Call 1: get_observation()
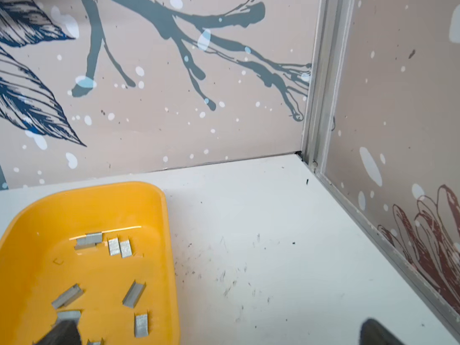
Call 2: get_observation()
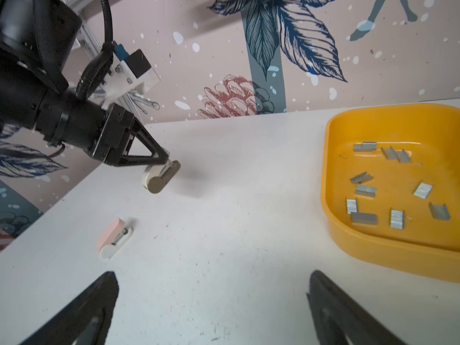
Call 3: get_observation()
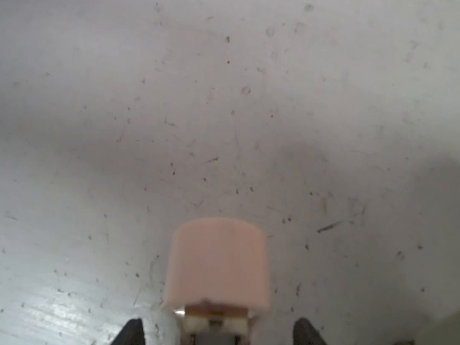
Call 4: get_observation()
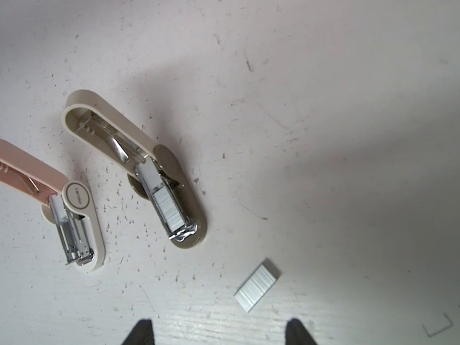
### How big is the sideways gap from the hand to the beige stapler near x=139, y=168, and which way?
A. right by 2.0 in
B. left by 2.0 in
B.

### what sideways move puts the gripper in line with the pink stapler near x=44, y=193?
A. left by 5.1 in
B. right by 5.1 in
A.

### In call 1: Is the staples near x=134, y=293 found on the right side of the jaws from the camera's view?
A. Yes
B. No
B.

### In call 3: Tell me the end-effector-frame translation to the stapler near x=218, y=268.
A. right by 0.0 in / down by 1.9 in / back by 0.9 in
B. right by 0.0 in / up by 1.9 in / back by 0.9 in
B.

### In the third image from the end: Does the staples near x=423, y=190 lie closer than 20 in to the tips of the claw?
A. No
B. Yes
B.

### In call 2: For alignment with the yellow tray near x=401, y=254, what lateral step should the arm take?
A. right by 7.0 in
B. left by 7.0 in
A.

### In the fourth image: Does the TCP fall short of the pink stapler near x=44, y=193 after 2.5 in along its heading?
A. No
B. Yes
B.

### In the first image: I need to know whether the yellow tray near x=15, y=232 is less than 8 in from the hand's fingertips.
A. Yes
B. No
B.

